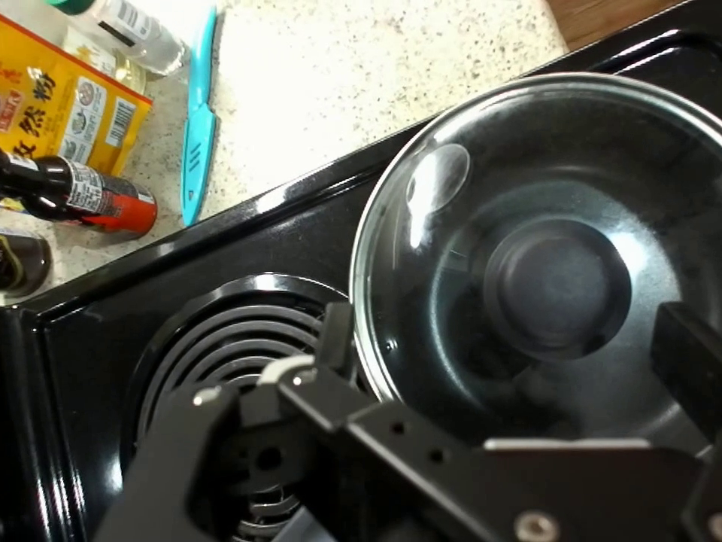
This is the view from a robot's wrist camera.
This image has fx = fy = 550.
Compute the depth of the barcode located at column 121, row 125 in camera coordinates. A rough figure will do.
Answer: approx. 50 cm
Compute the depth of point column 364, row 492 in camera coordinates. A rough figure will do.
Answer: approx. 10 cm
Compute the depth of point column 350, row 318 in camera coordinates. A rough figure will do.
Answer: approx. 15 cm
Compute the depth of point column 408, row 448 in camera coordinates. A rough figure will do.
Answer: approx. 9 cm
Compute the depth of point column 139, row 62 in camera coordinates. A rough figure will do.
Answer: approx. 50 cm
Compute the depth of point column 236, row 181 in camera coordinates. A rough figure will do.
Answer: approx. 48 cm
